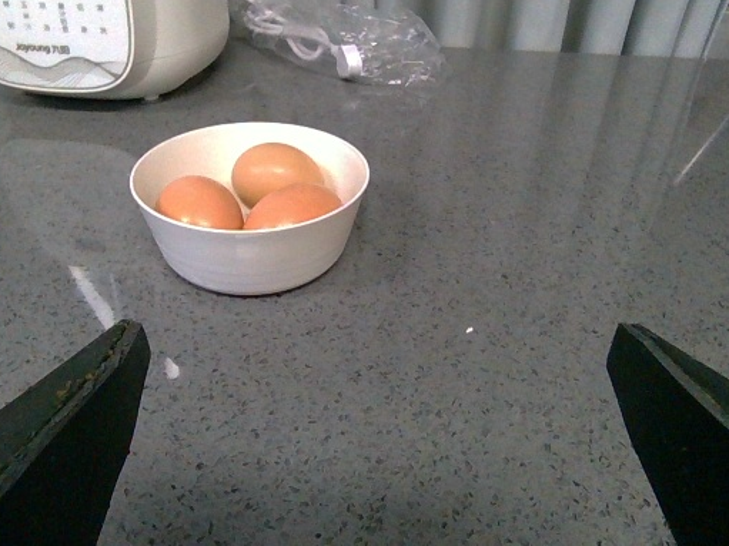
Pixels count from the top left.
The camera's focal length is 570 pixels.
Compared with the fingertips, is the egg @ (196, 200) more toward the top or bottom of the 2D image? top
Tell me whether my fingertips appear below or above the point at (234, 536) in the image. above
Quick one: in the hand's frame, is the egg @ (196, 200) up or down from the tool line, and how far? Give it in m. down: 0.060
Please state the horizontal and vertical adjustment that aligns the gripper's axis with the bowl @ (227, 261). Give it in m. left: 0.050; down: 0.075
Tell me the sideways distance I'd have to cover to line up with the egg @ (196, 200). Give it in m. left: 0.068
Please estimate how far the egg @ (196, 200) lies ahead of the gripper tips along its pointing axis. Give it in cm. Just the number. 15.8
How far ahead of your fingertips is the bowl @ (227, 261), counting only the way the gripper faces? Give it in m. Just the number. 0.129
